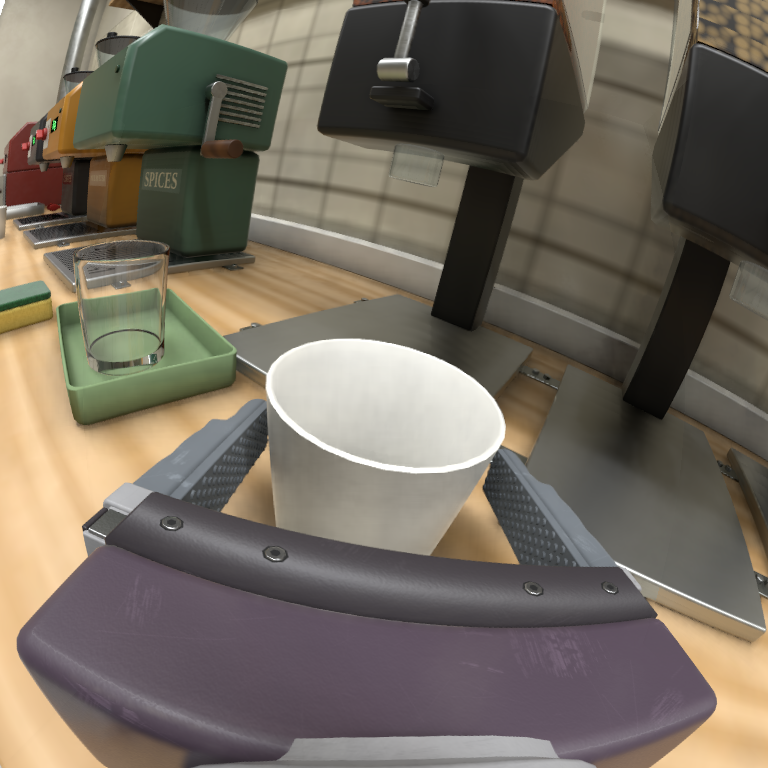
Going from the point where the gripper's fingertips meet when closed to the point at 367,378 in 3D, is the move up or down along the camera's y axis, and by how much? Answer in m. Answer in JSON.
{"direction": "up", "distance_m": 0.034}

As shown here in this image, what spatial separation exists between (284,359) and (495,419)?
90 millimetres

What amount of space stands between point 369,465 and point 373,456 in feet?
0.357

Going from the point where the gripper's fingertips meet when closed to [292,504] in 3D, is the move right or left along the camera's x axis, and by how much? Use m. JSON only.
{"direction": "left", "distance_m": 0.033}

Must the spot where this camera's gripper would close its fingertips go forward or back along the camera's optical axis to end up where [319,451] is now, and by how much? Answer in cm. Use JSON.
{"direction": "back", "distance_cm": 7.1}

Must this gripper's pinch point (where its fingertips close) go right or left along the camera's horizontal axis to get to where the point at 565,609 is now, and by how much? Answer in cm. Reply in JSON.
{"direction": "right", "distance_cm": 3.6}

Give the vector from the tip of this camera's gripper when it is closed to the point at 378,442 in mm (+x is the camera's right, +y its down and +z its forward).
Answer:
(-2, 1, 29)

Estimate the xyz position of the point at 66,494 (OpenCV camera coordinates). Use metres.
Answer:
(-0.170, 0.059, 0.150)

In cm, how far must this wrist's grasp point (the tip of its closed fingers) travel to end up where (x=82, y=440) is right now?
18.8

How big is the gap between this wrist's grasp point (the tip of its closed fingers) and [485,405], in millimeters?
54

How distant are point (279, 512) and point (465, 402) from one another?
0.098 m

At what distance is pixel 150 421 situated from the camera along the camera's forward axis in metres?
0.221

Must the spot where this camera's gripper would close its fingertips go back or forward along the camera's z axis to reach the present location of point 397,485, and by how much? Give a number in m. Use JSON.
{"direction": "back", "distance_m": 0.071}

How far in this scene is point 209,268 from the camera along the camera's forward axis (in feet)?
1.820

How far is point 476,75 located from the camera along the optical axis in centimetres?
19.3

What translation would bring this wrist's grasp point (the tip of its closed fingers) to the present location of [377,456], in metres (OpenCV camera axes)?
(-0.002, 0.010, 0.032)

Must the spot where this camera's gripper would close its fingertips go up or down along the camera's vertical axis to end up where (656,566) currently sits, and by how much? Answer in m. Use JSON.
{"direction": "down", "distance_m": 0.079}

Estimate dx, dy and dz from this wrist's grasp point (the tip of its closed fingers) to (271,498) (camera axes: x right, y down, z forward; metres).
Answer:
(-0.060, 0.030, 0.012)

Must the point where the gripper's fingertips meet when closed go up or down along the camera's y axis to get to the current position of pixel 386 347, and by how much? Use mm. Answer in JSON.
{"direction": "up", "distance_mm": 50}

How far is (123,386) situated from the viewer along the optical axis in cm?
20.7
